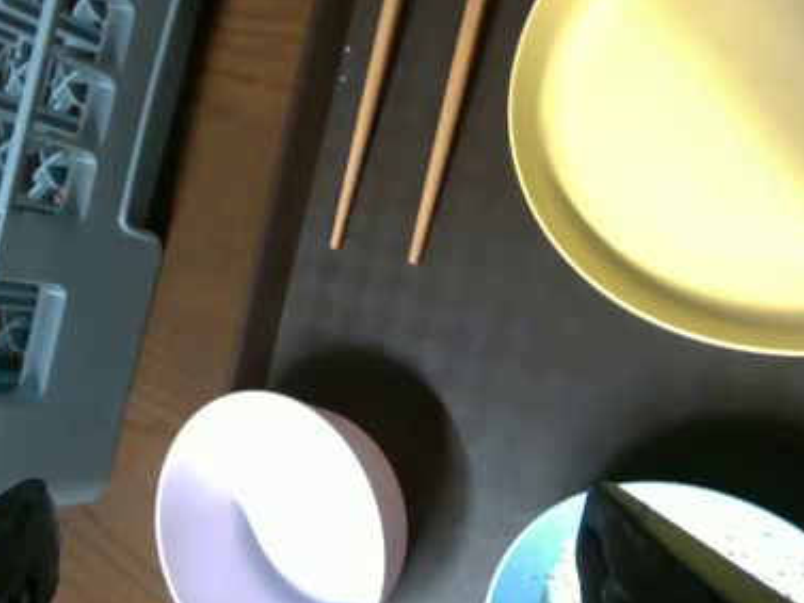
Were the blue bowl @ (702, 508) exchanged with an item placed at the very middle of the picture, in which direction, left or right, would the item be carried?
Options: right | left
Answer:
right
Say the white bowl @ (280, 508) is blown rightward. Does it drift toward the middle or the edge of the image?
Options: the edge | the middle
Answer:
the middle
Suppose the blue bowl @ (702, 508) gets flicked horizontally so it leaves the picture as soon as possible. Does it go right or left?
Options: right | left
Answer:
right
